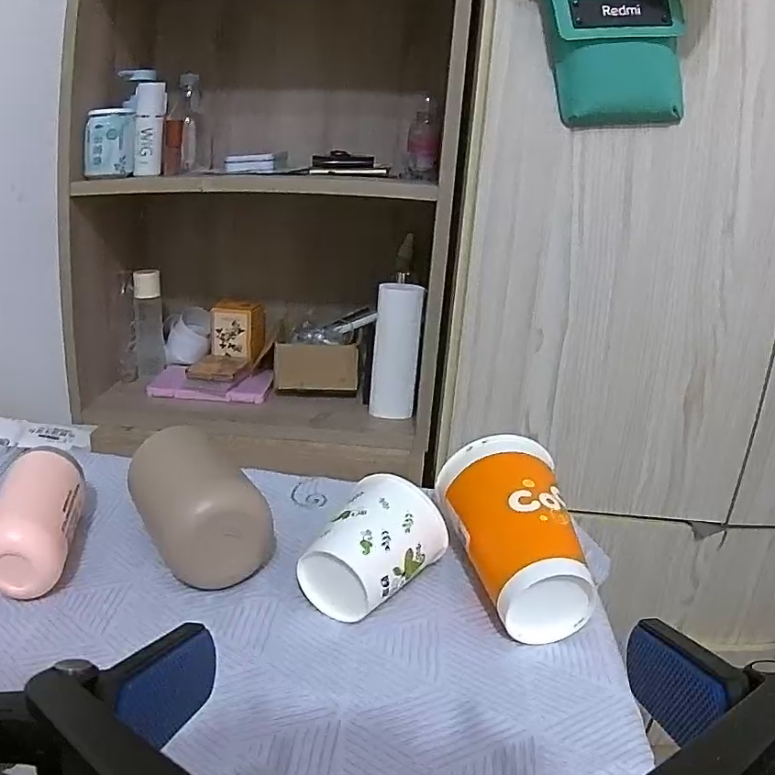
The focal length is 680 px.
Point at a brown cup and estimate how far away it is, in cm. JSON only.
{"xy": [205, 516], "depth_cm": 39.4}
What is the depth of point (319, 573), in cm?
40.8
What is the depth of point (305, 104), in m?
0.924
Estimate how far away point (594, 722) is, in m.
0.353
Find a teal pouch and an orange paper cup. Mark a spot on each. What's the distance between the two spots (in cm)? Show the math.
Teal pouch: at (613, 27), depth ≈ 54.8 cm
Orange paper cup: at (496, 487), depth ≈ 45.0 cm
Difference in the image plane ≈ 47.0 cm
Depth difference = 54.8 − 45.0 = 9.8 cm
Distance = √(difference in the image plane² + depth difference²) = √(47.0² + 9.8²) = 48.0 cm
